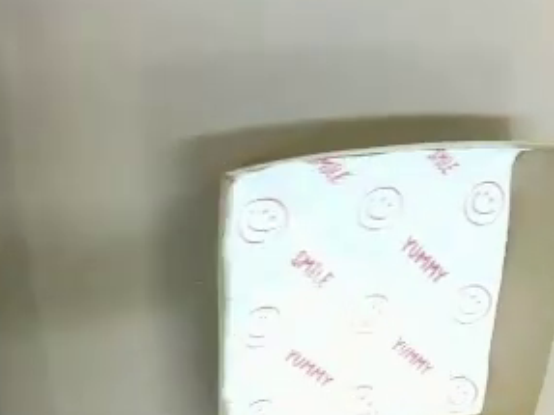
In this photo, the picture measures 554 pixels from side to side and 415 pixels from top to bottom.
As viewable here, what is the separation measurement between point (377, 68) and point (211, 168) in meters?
0.068

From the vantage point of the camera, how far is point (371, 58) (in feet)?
0.787

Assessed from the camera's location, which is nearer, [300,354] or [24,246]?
[24,246]

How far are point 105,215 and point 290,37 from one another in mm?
86

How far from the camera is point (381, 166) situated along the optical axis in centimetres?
23.5

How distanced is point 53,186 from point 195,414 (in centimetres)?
10.7

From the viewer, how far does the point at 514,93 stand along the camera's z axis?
262 millimetres

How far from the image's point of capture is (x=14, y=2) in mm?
200

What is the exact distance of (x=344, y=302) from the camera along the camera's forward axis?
257 millimetres

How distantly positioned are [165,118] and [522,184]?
0.442 feet

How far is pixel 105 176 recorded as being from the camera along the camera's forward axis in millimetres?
226

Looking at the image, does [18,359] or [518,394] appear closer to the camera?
[18,359]

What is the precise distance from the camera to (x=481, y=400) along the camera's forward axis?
296 millimetres

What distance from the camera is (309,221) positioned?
235 millimetres

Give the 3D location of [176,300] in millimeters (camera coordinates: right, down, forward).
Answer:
(-36, 33, 247)

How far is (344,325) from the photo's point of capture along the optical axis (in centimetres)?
26.2

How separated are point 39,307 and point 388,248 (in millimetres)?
127

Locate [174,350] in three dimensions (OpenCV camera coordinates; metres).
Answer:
(-0.037, 0.053, 0.253)

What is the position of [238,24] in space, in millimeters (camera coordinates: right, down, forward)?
(-12, -60, 223)

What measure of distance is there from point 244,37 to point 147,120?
4.2 centimetres
